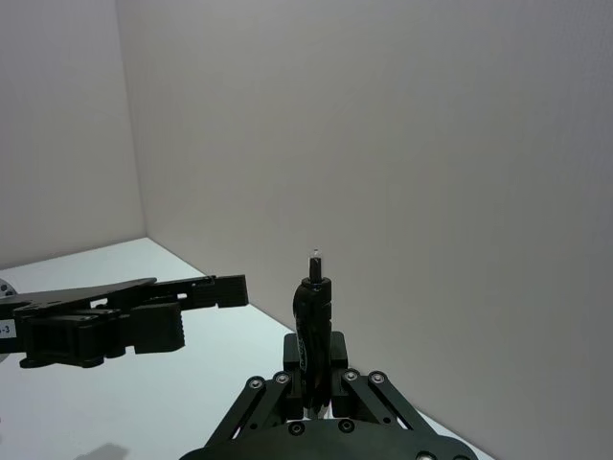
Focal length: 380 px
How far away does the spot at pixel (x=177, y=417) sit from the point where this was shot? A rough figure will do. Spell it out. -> Forty-two centimetres.
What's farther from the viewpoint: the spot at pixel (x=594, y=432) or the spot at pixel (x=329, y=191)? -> The spot at pixel (x=329, y=191).
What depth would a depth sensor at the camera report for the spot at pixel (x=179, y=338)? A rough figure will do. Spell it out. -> Seventeen centimetres.
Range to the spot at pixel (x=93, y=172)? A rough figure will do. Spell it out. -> Eighty-one centimetres.
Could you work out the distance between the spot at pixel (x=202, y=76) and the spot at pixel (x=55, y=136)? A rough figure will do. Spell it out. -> Thirty-nine centimetres.
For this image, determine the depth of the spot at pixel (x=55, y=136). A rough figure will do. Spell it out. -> Seventy-five centimetres.
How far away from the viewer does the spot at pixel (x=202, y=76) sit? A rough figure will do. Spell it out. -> Fifty-eight centimetres.
